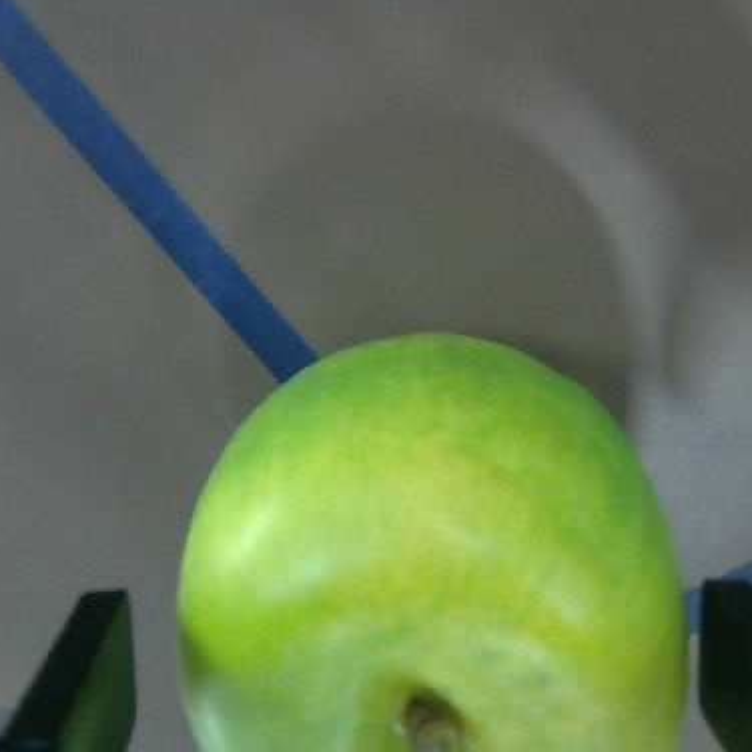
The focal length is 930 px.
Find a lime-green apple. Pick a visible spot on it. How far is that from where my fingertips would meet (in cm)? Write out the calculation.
Where the fingertips would meet: at (409, 606), depth ≈ 16.0 cm
Lime-green apple: at (428, 562), depth ≈ 11.6 cm
Ahead = object depth − fingertip depth = 11.6 − 16.0 = -4.4 cm
Right of the fingertips ≈ -0.1 cm
Down from the fingertips ≈ -2.1 cm
Straight-line distance = √(ahead² + right² + down²) = √((-4.4)² + (-0.1)² + (-2.1)²) = 4.9 cm
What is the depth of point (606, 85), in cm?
15.3
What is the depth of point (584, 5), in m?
0.150
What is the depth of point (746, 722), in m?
0.129
